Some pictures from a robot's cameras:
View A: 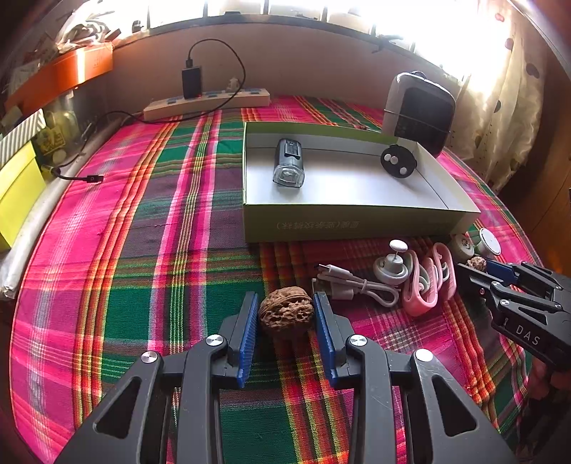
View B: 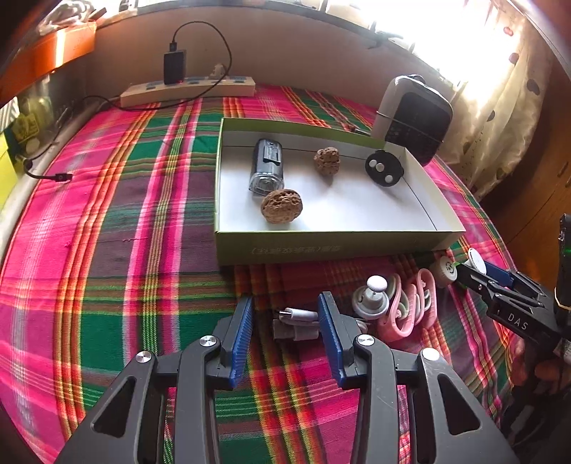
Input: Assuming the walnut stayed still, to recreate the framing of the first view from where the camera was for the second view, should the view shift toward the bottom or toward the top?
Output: toward the top
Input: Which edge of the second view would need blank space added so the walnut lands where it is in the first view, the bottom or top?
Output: top
